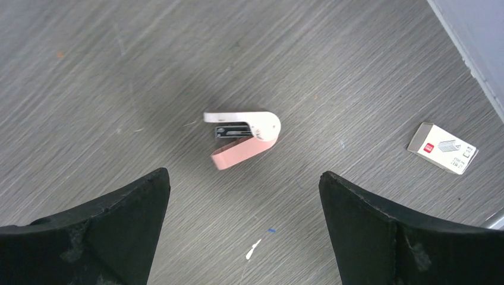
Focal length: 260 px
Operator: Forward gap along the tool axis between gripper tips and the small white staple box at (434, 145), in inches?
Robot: ~3.0 inches
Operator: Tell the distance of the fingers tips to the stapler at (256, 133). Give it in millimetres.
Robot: ~77 millimetres
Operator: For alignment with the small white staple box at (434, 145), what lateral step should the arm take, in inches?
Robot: 7.2 inches right
